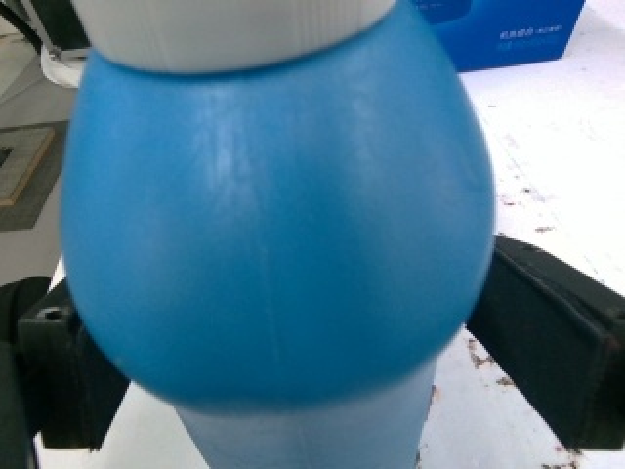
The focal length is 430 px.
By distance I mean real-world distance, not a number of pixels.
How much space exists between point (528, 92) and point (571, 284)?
1.016ft

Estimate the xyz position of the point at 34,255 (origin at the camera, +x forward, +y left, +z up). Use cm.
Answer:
(115.7, 80.8, -6.0)

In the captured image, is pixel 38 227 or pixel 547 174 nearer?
pixel 547 174

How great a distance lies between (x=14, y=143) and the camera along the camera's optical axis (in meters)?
1.494

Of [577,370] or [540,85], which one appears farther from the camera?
[540,85]

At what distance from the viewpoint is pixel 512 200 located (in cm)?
26.4

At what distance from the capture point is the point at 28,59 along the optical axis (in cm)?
206.2

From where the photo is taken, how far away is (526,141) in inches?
11.82

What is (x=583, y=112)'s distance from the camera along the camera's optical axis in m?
0.319

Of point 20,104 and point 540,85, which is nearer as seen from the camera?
point 540,85

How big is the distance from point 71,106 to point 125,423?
6.207 ft

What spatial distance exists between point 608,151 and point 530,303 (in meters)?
0.264

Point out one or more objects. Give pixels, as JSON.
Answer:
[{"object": "bottle", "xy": [270, 243]}]

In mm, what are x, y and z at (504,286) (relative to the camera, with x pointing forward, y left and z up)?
(88, -38, -10)

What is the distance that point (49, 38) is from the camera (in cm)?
174.5

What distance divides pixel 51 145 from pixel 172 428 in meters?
1.674

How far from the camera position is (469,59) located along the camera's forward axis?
36.0 cm

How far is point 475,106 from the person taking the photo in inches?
13.13
